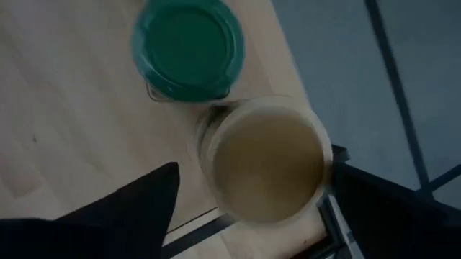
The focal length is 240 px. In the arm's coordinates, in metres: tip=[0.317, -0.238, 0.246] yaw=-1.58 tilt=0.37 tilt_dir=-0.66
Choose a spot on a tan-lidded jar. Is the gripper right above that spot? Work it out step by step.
Tan-lidded jar: at (263, 156)
Where the gripper would land: (255, 170)
Offset right in the image ≈ 0.001 m
Offset up in the image ≈ 0.008 m
Image right, in the arm's axes = (cos(yaw), sin(yaw)) = (cos(-1.58), sin(-1.58)) = (-0.009, -1.000)
Image up, in the arm's axes = (-sin(yaw), cos(yaw)) = (1.000, -0.009)
Move = offset right * image right + offset up * image up = 0.001 * (-0.009, -1.000) + 0.008 * (1.000, -0.009) = (0.008, -0.001) m
Goal = tip + move = (0.317, -0.238) + (0.008, -0.001) = (0.325, -0.239) m
Length of the move = sqrt(0.008^2 + (-0.001)^2) = 0.008 m
Lined up (within 0.02 m)? 0.008 < 0.02, so yes
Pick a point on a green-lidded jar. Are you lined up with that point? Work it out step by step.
Green-lidded jar: at (188, 49)
Where the gripper would land: (255, 170)
Offset right in the image ≈ -0.030 m
Offset up in the image ≈ 0.052 m
Image right, in the arm's axes = (cos(yaw), sin(yaw)) = (cos(-1.58), sin(-1.58)) = (-0.009, -1.000)
Image up, in the arm's axes = (-sin(yaw), cos(yaw)) = (1.000, -0.009)
Move = offset right * image right + offset up * image up = -0.030 * (-0.009, -1.000) + 0.052 * (1.000, -0.009) = (0.052, 0.030) m
Goal = tip + move = (0.317, -0.238) + (0.052, 0.030) = (0.369, -0.208) m
Length of the move = sqrt(0.052^2 + 0.030^2) = 0.060 m
Lined up (within 0.02 m)? 0.060 >= 0.02, so no
